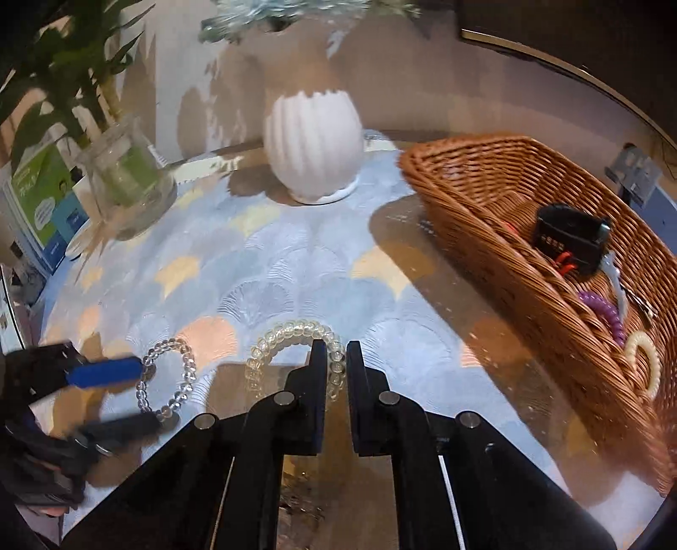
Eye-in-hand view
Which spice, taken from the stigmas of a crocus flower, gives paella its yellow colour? Saffron
What's the z-distance of the wicker basket seen at (465, 203) from the camera in cm? A rough figure will do. 12
Looking at this photo, is the scallop-patterned mat seen at (295, 262) or the surface at (434, 389) farther from where the picture was taken? scallop-patterned mat seen at (295, 262)
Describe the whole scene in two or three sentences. Dark gripper jaws reach over a table covered with a pale blue scallop-patterned cloth, where a clear coiled or beaded ring sits at the jaw tips and another lies to the left beside a second dark gripper-like device with a blue part. A brown wicker basket on the right holds a black object, a purple coil, a cream ring and other small items. At the back are a white ribbed vase with pale flowers and a glass vase with a green plant.
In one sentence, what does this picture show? A dark gripper is positioned at a clear coiled or beaded ring on a patterned tabletop, with a wicker basket of small items to the right and two vases behind.
Guess how far the white ribbed vase seen at (313, 148) is from the lens. Answer in cm. A rough figure will do. 19
